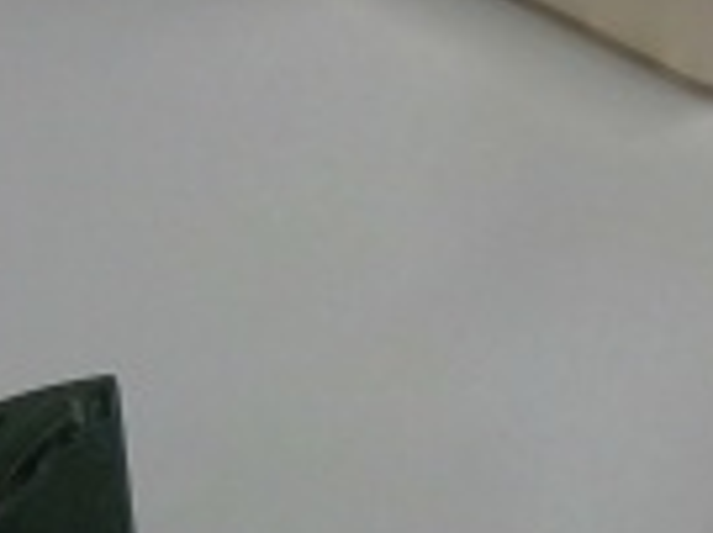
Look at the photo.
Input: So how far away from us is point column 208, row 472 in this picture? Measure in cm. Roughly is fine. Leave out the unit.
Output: 20
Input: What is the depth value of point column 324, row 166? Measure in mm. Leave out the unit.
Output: 276
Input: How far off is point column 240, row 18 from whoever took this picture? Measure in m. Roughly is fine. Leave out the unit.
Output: 0.32
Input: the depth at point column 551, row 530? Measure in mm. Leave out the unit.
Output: 200
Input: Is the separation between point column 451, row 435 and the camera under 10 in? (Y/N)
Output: Y
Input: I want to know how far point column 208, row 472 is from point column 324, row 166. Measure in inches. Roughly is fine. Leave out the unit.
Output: 4
